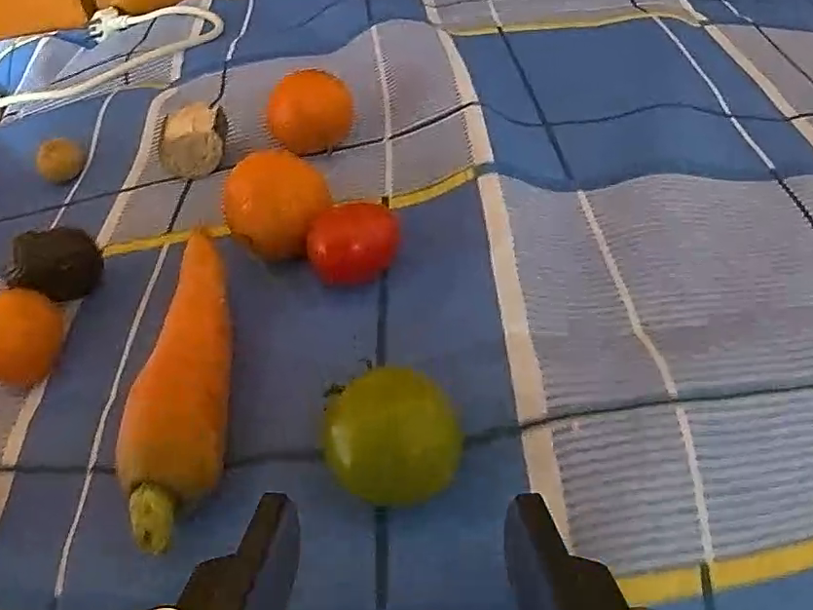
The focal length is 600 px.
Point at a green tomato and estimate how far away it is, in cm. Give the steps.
Location: (393, 437)
Endpoints: (355, 377), (428, 499)
Size in the image = sqrt((428 - 355)^2 + (499 - 377)^2) = 142 px
Actual size: about 3.3 cm
Depth = focal length * actual size / size in the image = 600 * 3.3 / 142 = 13.9 cm
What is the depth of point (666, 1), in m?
0.317
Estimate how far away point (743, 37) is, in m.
0.287
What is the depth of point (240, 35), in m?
0.354
